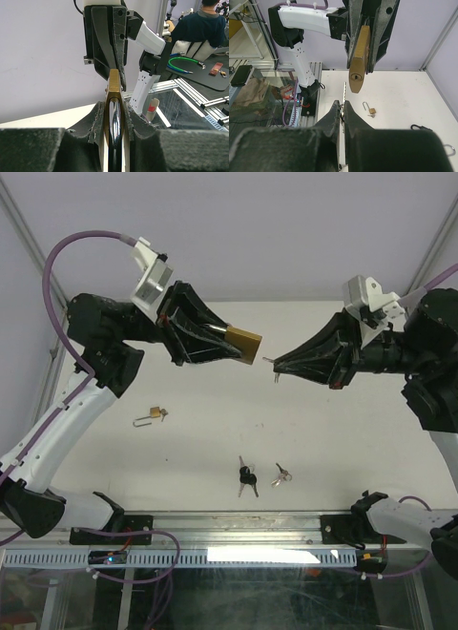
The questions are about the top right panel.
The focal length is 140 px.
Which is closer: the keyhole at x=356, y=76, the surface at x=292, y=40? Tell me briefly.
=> The keyhole at x=356, y=76.
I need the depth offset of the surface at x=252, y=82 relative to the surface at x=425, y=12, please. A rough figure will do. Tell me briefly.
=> By about 12 in.
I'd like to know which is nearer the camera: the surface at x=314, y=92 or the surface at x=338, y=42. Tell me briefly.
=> The surface at x=314, y=92 is nearer the lens.
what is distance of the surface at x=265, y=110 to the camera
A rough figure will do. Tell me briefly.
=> Roughly 39 in.
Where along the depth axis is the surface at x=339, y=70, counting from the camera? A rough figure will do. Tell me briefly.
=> 36 in or so.
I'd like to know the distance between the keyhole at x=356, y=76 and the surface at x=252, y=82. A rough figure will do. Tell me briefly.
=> My estimate is 43 in.
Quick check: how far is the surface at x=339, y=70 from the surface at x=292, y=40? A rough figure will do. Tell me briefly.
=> approx 18 in
